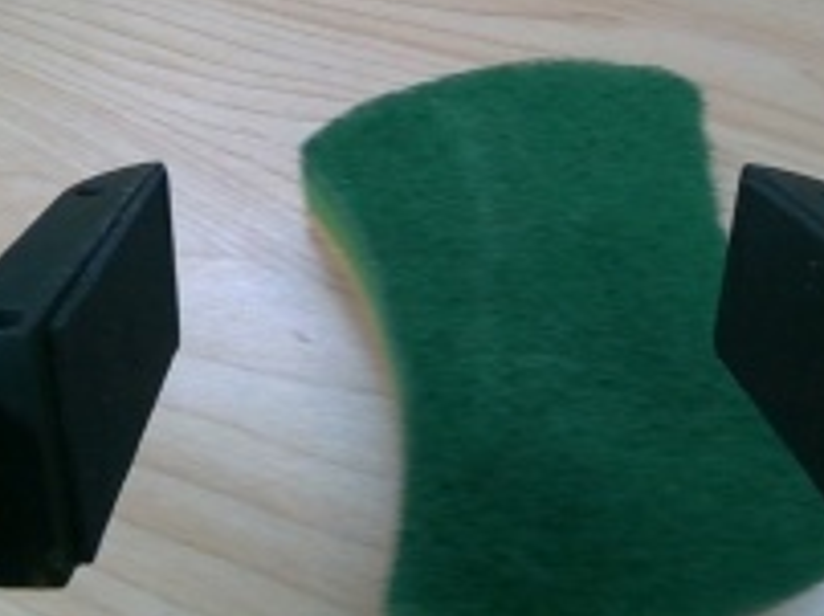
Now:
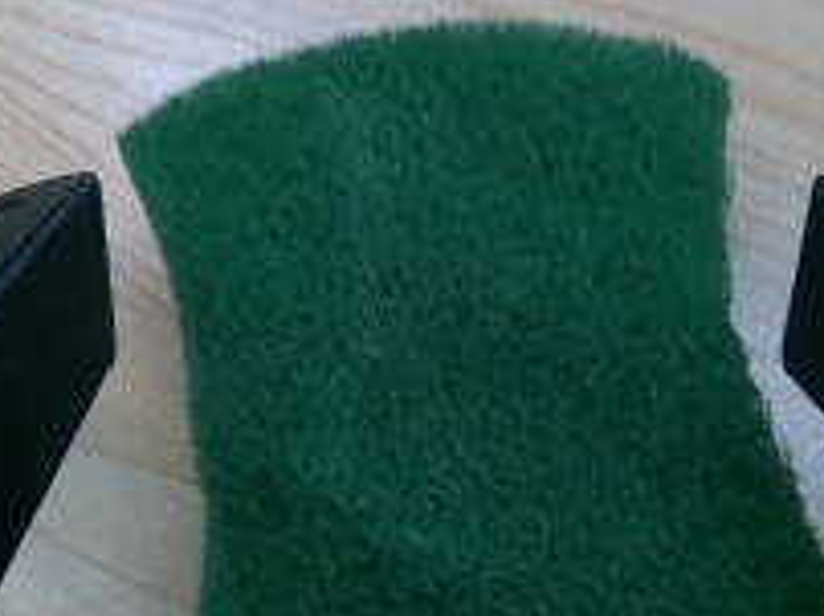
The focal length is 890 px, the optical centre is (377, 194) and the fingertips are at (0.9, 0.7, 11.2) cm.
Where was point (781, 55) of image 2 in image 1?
[732, 87]
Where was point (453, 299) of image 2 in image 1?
[542, 224]
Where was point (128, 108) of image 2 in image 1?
[273, 150]
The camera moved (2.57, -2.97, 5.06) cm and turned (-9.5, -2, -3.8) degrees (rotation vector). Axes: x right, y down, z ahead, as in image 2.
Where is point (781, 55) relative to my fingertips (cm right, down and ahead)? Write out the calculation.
Same point in image 1: (732, 87)
Lens distortion: small
Without the rotation = (732, 87) rotated by (9.5, 2, 3.8) degrees = (793, -43)
Parallax in y = -43 - 55 = -98 px
Pixels from centre = -43 - 194 = -237 px
Depth = (focal length * move down - pixels from centre * move ahead) / parallax = (890 * (-2.97) - (-237) * 5.06) / (-98) = (-2643.3 - (-1199.22)) / (-98) = -1444.08 / (-98) = 14.7 cm
Right of the camera = (x - centre x) * depth / focal length = (781 - 377) * 14.7 / 890 = 6.7 cm
Down from the camera = (y - centre y) * depth / focal length = (55 - 194) * 14.7 / 890 = -2.3 cm
From the fingertips = (right, down, depth) - fingertips = (6.7, -2.3, 14.7) - (0.9, 0.7, 11.2) = (5.8, -3.0, 3.5) cm
Would the fingertips close on that exact spot? no
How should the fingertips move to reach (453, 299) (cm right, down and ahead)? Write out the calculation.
Same point in image 1: (542, 224)
Lens distortion: small
Without the rotation = (542, 224) rotated by (9.5, 2, 3.8) degrees = (578, 88)
Parallax in y = 88 - 299 = -211 px
Pixels from centre = 88 - 194 = -106 px
Depth = (focal length * move down - pixels from centre * move ahead) / parallax = (890 * (-2.97) - (-106) * 5.06) / (-211) = (-2643.3 - (-536.36)) / (-211) = -2106.94 / (-211) = 10.0 cm
Right of the camera = (x - centre x) * depth / focal length = (453 - 377) * 10.0 / 890 = 0.9 cm
Down from the camera = (y - centre y) * depth / focal length = (299 - 194) * 10.0 / 890 = 1.2 cm
From the fingertips = (right, down, depth) - fingertips = (0.9, 1.2, 10.0) - (0.9, 0.7, 11.2) = (0.0, 0.5, -1.2) cm
Would the fingertips close on that exact spot? yes
